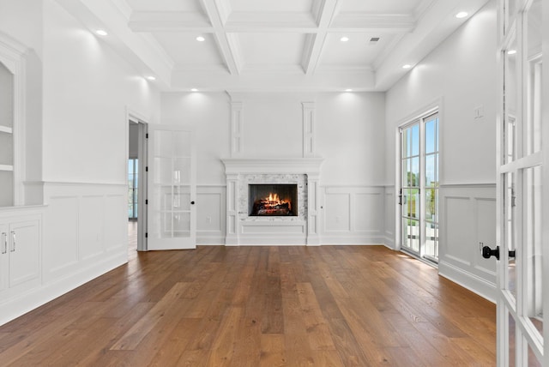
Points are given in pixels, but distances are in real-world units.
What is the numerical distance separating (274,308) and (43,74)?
2.97 m

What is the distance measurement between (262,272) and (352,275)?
107 cm

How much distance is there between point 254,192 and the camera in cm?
641

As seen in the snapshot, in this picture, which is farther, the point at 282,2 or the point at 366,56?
the point at 366,56

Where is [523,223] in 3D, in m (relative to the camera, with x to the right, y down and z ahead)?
(0.74, 0.12, 1.00)

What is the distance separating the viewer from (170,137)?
581 cm

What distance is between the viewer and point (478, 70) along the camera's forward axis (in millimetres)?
3379

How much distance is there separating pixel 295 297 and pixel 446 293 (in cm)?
149

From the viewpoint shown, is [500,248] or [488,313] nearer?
[500,248]

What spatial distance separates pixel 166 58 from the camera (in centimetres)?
547

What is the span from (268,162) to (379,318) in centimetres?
388

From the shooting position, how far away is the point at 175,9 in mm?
4020

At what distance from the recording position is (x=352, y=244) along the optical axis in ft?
20.3

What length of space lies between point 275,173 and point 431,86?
2.92 m

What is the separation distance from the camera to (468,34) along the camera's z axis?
11.6 feet

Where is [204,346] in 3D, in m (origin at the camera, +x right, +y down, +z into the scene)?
(-0.45, 1.05, 2.16)

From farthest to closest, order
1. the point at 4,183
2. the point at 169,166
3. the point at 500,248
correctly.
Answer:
the point at 169,166 → the point at 4,183 → the point at 500,248

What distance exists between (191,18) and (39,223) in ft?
9.27

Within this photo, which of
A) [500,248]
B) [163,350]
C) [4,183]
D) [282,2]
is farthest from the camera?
[282,2]

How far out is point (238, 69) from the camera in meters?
5.70

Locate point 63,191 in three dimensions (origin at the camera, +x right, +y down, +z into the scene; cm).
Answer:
(-211, 8, 335)

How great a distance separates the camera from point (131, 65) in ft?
15.9

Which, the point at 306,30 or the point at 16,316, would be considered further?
the point at 306,30
